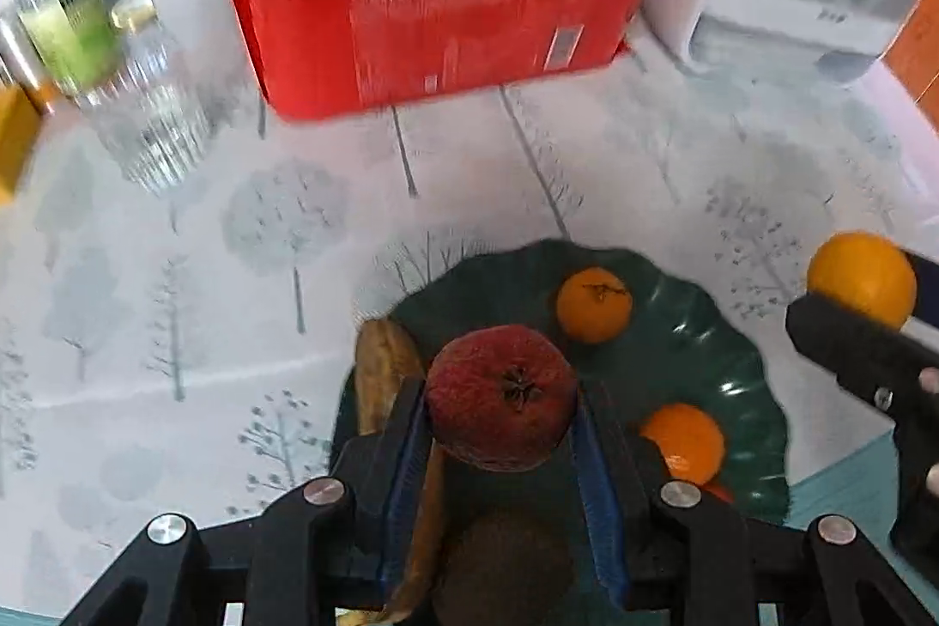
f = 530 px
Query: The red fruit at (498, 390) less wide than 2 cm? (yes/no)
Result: no
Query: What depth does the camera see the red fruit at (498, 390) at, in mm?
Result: 106 mm
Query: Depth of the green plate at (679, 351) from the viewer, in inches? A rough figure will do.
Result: 11 in
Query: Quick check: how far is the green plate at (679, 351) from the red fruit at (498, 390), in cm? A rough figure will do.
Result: 21 cm
